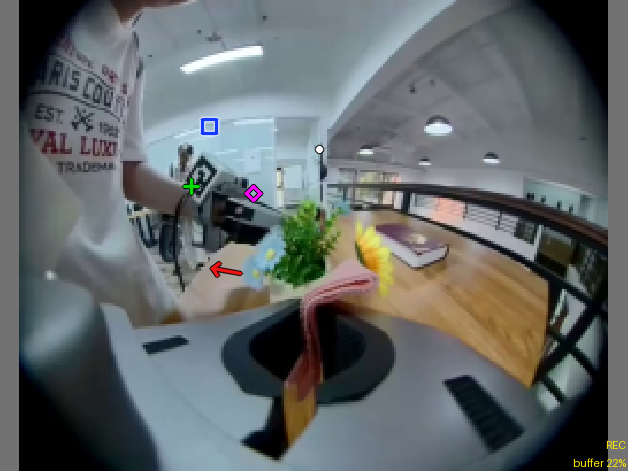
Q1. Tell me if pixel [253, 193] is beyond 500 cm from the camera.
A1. no

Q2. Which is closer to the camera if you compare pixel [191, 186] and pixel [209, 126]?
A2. pixel [191, 186]

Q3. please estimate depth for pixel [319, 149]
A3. 252 cm

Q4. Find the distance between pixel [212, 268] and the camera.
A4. 32 cm

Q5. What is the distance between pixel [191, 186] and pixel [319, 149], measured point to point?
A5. 284 cm

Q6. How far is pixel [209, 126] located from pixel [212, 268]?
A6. 339 cm

